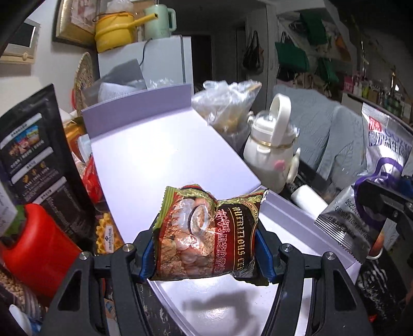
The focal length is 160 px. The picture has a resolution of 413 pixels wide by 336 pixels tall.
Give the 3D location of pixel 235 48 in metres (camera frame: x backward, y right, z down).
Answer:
(-2.225, 0.547, -2.343)

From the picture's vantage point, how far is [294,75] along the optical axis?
1369mm

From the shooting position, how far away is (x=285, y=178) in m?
0.254

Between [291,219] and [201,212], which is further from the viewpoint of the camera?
[291,219]

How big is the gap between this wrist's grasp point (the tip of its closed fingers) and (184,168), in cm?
11.8

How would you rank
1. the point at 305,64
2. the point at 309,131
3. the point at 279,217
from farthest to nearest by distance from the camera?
the point at 305,64
the point at 309,131
the point at 279,217

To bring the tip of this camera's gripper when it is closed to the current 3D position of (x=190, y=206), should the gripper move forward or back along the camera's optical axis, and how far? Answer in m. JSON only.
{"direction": "back", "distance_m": 0.040}

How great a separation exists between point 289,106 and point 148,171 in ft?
0.765

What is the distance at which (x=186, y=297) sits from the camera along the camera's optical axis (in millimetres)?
161

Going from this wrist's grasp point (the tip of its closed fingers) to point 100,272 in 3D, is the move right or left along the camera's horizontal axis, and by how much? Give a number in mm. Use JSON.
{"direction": "left", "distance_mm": 55}

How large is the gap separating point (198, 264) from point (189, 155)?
194 mm

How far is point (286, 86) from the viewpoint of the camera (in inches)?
27.81

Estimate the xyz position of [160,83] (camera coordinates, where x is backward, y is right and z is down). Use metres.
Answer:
(-0.496, -0.168, -0.335)

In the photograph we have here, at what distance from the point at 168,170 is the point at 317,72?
2.509 metres

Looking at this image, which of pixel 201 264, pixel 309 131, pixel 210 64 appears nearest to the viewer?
pixel 201 264

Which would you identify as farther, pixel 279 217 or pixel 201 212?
pixel 279 217

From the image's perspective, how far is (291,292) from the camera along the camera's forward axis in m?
0.044

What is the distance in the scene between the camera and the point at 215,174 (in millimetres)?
244

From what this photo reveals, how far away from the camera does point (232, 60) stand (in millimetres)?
2416

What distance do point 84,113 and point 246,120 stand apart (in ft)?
1.144

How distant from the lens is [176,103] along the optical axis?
29.9 cm

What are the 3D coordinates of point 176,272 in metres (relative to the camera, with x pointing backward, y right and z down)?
(-0.078, -0.017, 0.056)

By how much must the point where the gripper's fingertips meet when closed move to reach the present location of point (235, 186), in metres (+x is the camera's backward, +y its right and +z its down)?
(-0.111, 0.046, -0.016)

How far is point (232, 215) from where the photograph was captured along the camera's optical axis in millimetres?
88

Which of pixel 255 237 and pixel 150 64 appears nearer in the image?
pixel 255 237

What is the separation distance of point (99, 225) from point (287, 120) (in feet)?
1.090

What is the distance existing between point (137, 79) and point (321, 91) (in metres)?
2.446
